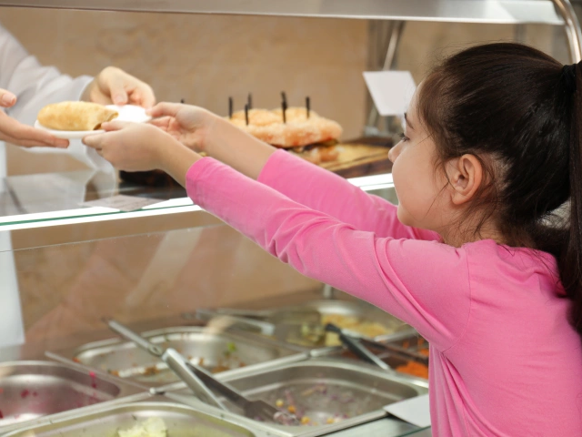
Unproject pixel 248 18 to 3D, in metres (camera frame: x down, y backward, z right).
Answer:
(-0.43, -1.54, -0.09)

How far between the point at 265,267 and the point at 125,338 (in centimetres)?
34

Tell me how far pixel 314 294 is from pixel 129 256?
26.3 inches

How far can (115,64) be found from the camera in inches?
75.2

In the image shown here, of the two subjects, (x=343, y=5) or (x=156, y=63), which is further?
(x=156, y=63)

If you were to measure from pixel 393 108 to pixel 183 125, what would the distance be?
46 centimetres

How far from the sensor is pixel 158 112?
3.49 feet

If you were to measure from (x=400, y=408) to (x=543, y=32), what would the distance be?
878 millimetres

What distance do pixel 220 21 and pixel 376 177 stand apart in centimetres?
76

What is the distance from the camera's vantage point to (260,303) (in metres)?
1.62

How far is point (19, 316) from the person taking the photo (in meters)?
1.19

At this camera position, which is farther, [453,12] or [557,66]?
[453,12]

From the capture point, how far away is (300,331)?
5.28 ft

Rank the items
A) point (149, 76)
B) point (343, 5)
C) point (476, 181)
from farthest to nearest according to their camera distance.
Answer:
point (149, 76)
point (343, 5)
point (476, 181)

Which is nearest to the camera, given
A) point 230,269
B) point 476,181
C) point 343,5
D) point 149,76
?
point 476,181

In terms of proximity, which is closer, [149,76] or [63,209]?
[63,209]

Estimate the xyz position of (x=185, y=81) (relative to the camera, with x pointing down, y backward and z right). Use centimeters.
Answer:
(-29, -153, -23)

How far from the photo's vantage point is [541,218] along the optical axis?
92cm

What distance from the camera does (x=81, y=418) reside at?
44.4 inches

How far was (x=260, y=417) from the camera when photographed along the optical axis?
116 cm

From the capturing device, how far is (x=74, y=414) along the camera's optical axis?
114cm

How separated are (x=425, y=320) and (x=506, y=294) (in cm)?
10

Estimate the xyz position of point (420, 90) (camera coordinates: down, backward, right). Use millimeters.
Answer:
(-163, -914, 165)
